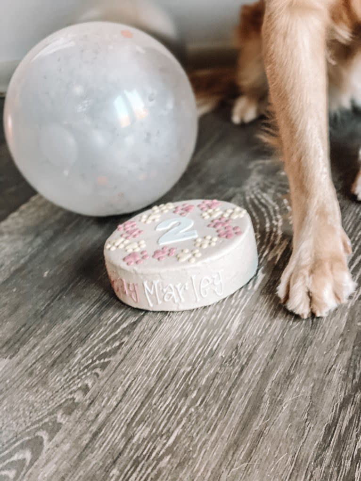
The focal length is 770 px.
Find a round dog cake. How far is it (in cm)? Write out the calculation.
Location: (182, 254)
Endpoints: (108, 272), (254, 238)
Apparent size = sqrt((254 - 108)^2 + (272 - 238)^2) = 150 px
Real size ≈ 12.7 cm
Depth = focal length * real size / apparent size = 770 * 12.7 / 150 = 65.2 cm
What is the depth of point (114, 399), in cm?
58.5
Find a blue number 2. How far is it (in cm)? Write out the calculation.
Location: (176, 230)
Endpoints: (156, 230), (196, 230)
Apparent size = 196 - 156 = 40 px
Real size ≈ 3.5 cm
Depth = focal length * real size / apparent size = 770 * 3.5 / 40 = 67.4 cm
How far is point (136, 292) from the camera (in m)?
0.653
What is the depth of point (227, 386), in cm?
57.7
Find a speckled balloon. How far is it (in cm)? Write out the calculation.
Location: (100, 118)
Endpoints: (38, 44), (162, 193)
Apparent size = sqrt((162 - 38)^2 + (193 - 44)^2) = 194 px
Real size ≈ 18.8 cm
Depth = focal length * real size / apparent size = 770 * 18.8 / 194 = 74.6 cm
